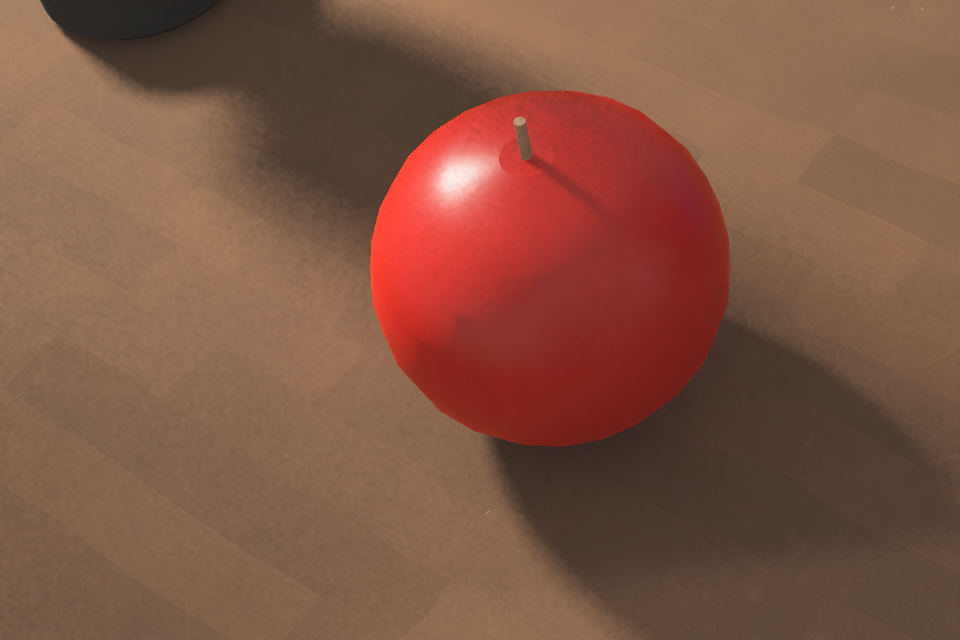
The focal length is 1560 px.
Estimate how far from the lens the spot at 136,18 is. Report lengths in cm.

about 46.7 centimetres

From where the camera stands, is the spot at 114,222 or the spot at 645,276 closer?

the spot at 645,276

For this image, determine the depth of the spot at 548,583. Report lengths in cm.

about 34.3 centimetres

When you look at this picture and think about how far things are from the camera, which would you say is nearer, the spot at 709,223 or the spot at 8,241?

the spot at 709,223

How far does the camera sit from the spot at 515,129? Report lengths in cm.

about 31.3 centimetres

The spot at 645,276 and the spot at 8,241: distance? Report lengths in cm.

about 20.5 centimetres

